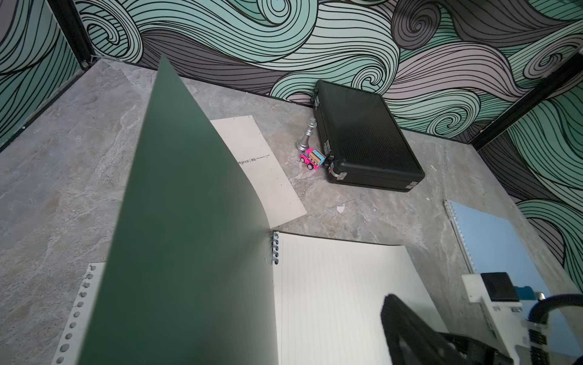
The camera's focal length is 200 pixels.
Which side of the pink toy car are the gripper jaws on in the image, right or left?
[A] right [B] left
Answer:
B
Which way should the gripper move sideways to get away from the dark green notebook, left or right?
[A] right [B] left
Answer:
A
Which way along the left-right axis of the frame is the lined page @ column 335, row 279 from the hand?
[A] right [B] left
Answer:
A
If the gripper moves 0.61 m forward, will its fingertips undershoot the pink toy car?
[A] No [B] Yes
Answer:
A
Is the dark green notebook closer to the camera than the lined page? Choose closer if so, farther if not.
[A] closer [B] farther
Answer:
A
